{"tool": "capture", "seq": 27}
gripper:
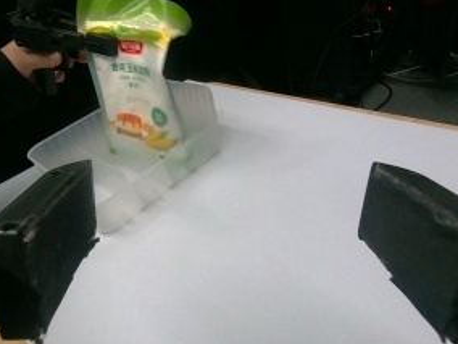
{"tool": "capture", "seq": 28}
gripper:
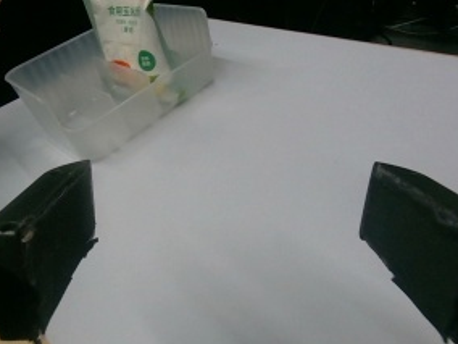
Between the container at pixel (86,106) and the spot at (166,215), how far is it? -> About 25.3cm.
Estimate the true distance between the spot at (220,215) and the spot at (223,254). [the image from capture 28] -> I'd say 3.9cm.
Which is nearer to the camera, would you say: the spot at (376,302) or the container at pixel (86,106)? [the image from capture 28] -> The spot at (376,302) is in front.
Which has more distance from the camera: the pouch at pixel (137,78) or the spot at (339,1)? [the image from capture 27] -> Looks like the spot at (339,1).
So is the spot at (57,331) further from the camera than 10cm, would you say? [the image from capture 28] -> yes
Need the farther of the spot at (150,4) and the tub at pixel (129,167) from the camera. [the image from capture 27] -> The tub at pixel (129,167) is farther.
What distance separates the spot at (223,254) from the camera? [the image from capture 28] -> Its depth is about 27.6cm.
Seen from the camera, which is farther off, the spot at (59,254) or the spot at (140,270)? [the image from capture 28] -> I think the spot at (140,270).
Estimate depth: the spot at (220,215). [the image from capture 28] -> Somewhere near 30.5cm.
